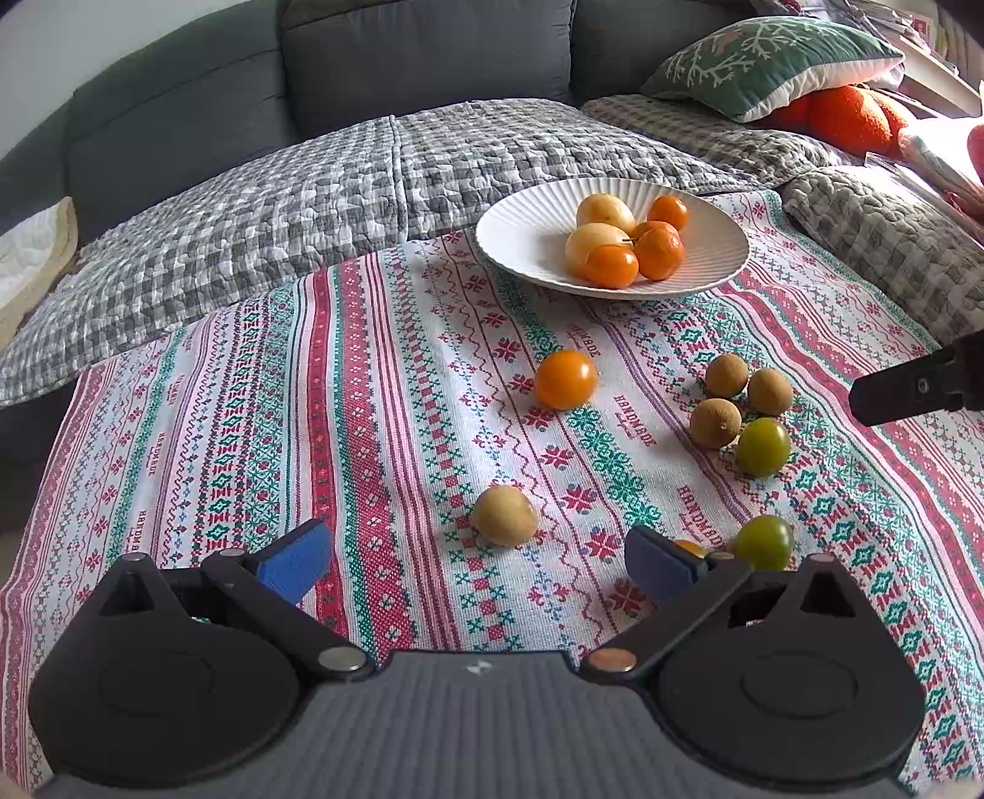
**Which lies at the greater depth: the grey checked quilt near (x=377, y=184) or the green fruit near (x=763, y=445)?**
grey checked quilt

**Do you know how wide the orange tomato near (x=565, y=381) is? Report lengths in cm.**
3.4

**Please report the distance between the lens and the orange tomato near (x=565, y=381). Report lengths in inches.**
9.3

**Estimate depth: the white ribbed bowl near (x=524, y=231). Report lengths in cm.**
35.0

